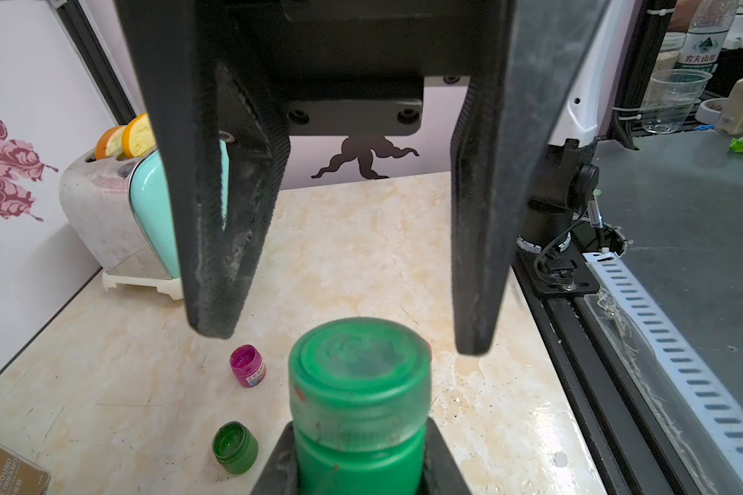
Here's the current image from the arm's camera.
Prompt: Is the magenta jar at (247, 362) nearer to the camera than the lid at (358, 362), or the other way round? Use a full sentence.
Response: Of the lid at (358, 362) and the magenta jar at (247, 362), the one in front from the camera's view is the lid.

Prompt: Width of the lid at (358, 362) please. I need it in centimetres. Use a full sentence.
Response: In reality, the lid at (358, 362) is 3.0 centimetres wide.

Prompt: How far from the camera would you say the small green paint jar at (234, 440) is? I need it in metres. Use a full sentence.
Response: Relative to the camera, the small green paint jar at (234, 440) sits at a depth of 0.308 metres.

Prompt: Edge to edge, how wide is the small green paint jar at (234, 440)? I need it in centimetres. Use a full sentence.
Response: Measured across, the small green paint jar at (234, 440) comes to 4.3 centimetres.

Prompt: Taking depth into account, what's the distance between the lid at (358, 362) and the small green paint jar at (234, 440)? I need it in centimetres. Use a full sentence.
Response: The 3D distance between the lid at (358, 362) and the small green paint jar at (234, 440) comes to 29.8 centimetres.

